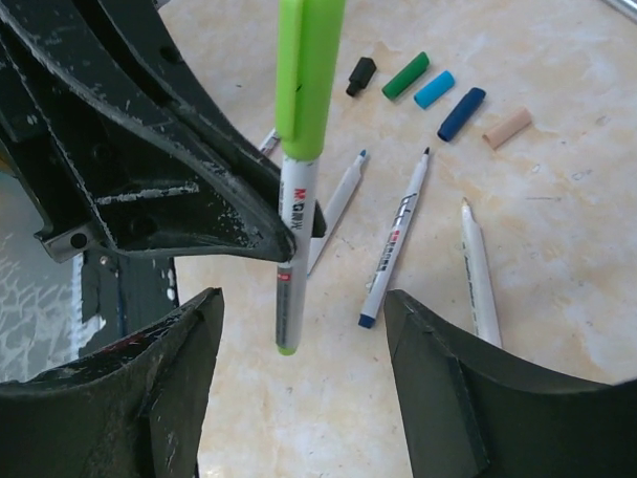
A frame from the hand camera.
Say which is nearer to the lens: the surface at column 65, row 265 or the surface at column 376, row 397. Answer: the surface at column 376, row 397
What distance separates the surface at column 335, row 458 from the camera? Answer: 25.0 centimetres
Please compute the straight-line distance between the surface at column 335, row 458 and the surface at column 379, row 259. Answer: 13.0 centimetres
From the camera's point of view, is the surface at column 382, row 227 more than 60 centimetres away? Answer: no
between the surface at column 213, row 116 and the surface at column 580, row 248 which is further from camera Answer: the surface at column 580, row 248
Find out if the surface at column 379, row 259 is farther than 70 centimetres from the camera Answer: no
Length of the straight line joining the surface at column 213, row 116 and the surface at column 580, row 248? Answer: 21.4 centimetres
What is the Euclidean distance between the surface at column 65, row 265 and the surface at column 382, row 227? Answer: 35.5 centimetres
